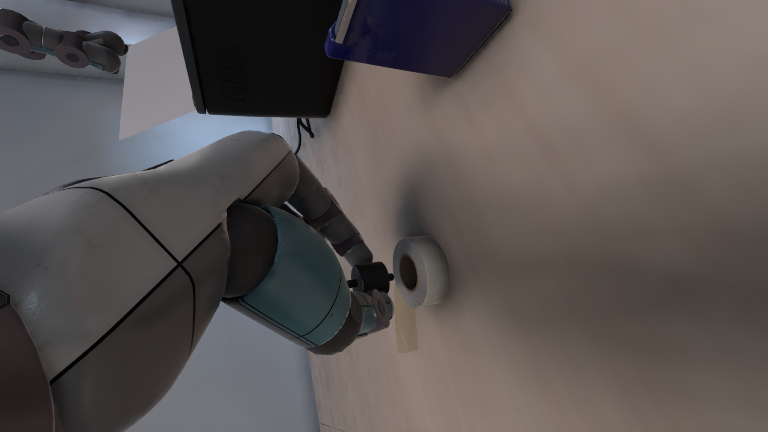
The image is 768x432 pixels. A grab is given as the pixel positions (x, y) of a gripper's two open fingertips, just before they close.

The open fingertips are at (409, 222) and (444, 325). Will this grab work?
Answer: Yes

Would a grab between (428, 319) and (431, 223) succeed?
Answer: Yes

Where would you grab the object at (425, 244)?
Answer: [[415, 223], [435, 318]]

